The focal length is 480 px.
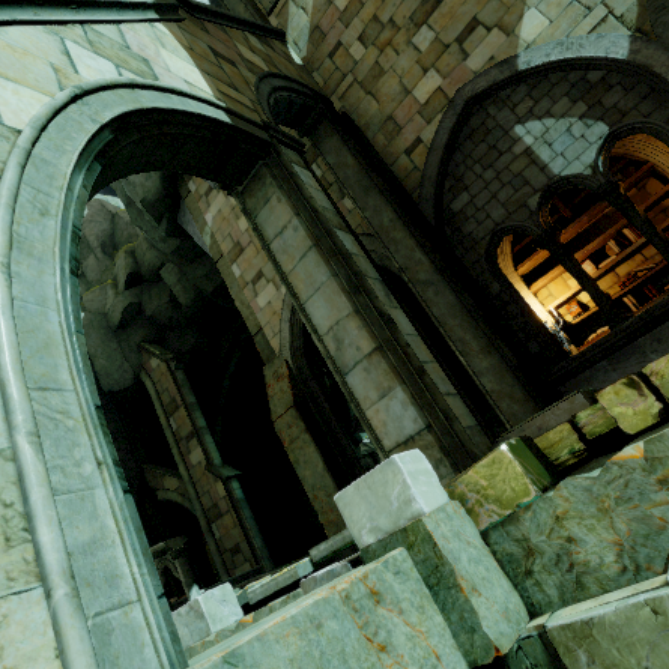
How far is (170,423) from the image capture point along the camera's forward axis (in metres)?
21.9

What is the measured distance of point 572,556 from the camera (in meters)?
2.76

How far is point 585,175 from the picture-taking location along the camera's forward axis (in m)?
7.63

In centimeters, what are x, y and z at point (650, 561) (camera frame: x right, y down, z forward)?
(163, 119, 257)

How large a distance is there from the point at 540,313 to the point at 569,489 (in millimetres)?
8850

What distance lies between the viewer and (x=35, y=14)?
3877 millimetres

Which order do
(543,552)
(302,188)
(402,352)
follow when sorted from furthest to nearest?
1. (302,188)
2. (402,352)
3. (543,552)

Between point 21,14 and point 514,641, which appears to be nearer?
point 514,641

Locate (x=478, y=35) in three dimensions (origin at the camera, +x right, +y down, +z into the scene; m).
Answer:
(2.38, -5.00, 8.83)

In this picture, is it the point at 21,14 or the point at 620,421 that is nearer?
the point at 620,421

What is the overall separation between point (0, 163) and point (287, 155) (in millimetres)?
3997

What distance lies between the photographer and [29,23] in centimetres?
373

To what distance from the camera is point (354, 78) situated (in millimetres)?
10315

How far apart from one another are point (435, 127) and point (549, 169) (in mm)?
2230

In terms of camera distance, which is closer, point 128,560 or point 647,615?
point 128,560

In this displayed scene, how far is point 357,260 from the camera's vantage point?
545cm

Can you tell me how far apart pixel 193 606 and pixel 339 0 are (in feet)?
37.9

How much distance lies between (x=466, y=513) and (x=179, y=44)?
242 inches

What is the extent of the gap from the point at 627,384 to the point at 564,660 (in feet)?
5.24

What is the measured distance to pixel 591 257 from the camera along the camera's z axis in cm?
1104

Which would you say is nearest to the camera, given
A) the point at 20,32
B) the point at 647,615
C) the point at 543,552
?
the point at 647,615

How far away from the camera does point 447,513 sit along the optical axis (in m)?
2.94

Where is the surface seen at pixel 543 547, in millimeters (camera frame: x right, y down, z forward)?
(1218, 1268, 2857)
